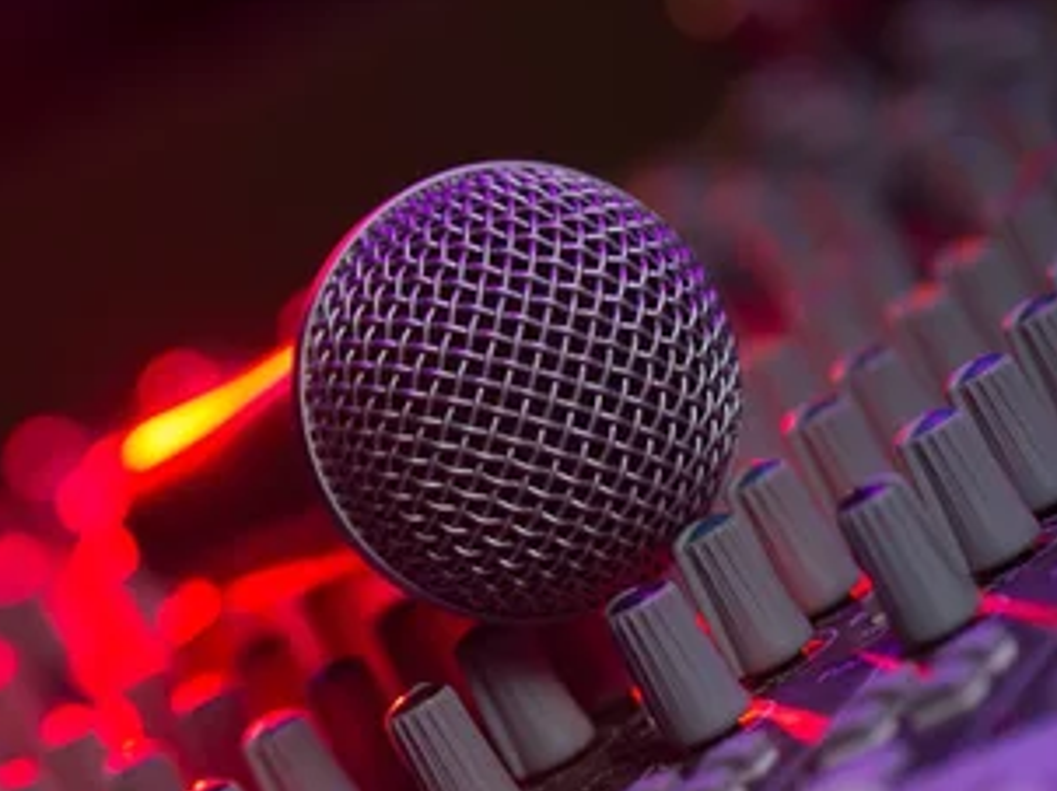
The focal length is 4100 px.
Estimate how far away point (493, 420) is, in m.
0.45
